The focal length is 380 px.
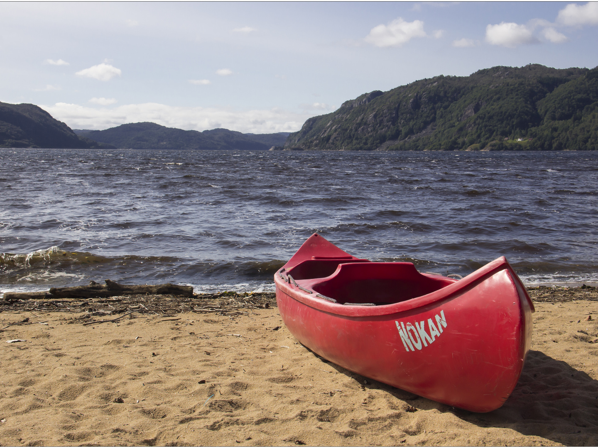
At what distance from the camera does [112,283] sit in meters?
6.55

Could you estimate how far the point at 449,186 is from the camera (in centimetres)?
2355

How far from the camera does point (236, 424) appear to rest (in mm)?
2895

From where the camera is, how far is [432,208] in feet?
51.7

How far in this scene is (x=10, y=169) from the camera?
119 feet

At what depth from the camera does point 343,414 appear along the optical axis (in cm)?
311

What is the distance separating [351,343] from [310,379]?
61cm

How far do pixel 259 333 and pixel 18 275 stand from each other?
19.7 ft

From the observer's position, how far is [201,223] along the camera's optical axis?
41.4ft

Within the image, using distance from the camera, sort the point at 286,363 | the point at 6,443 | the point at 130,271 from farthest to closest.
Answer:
the point at 130,271 → the point at 286,363 → the point at 6,443

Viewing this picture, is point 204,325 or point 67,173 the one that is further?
point 67,173

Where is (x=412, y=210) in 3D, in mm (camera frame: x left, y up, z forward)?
(-4534, 537, 15220)

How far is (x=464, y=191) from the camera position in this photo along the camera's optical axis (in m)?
21.3

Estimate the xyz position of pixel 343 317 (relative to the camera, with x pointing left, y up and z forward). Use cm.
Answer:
(-41, -85, 351)

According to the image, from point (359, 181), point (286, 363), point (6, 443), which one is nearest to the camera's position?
point (6, 443)

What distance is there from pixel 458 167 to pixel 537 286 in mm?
38037

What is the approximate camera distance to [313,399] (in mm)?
3329

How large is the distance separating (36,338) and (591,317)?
23.3 feet

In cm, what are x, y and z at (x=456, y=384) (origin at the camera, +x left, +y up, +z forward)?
(-119, -121, 288)

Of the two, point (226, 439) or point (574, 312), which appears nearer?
point (226, 439)

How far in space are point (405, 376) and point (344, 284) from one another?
1714mm

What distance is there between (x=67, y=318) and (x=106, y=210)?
1056 cm

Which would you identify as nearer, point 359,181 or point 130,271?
point 130,271
